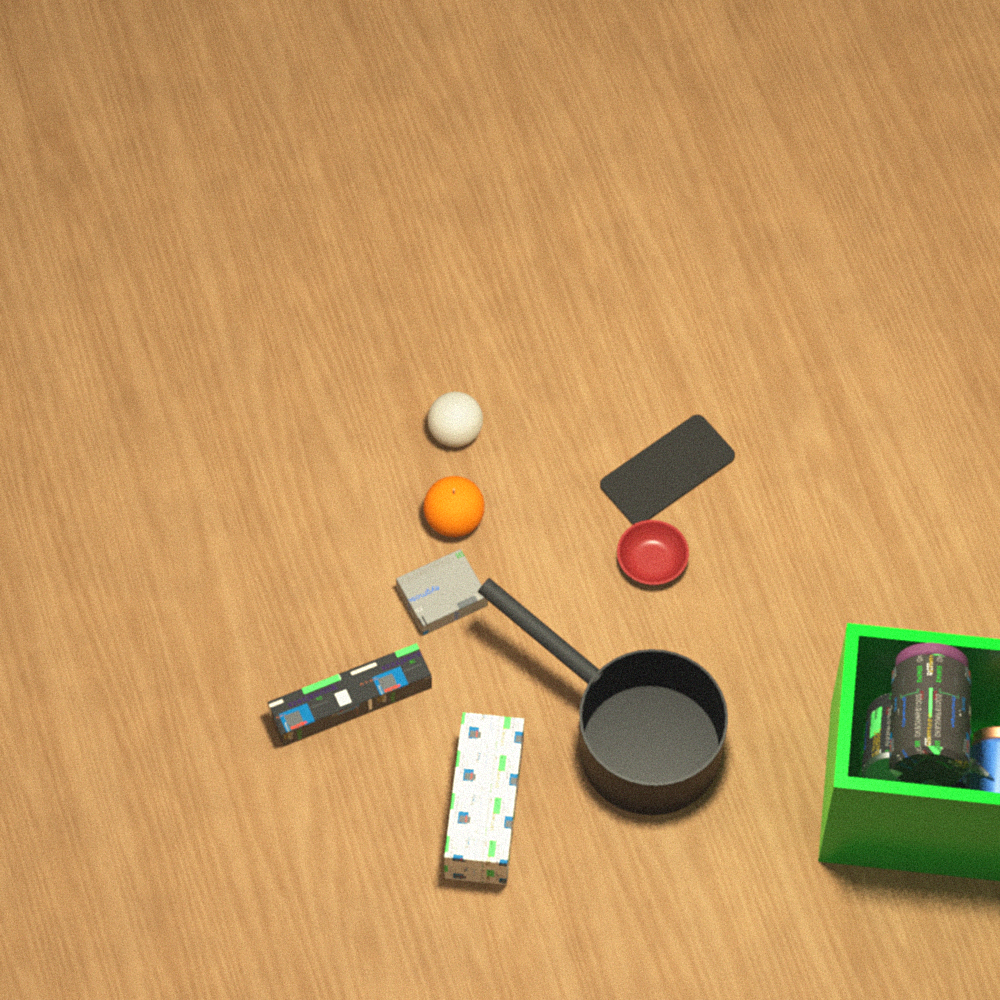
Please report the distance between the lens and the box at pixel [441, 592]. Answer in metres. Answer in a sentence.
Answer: From the lens, the box at pixel [441, 592] is about 4.46 metres away.
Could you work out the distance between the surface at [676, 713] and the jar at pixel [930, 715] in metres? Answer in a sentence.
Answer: The vector from the surface at [676, 713] to the jar at pixel [930, 715] has a length of 0.38 metres.
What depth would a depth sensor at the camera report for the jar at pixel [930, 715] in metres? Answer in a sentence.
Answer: The camera is separated from the jar at pixel [930, 715] by 4.15 metres.
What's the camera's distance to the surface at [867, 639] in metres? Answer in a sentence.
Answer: Measured from the camera, the surface at [867, 639] is 4.23 metres away.
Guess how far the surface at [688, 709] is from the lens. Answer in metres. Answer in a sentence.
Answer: The camera sees the surface at [688, 709] at a depth of 4.42 metres.
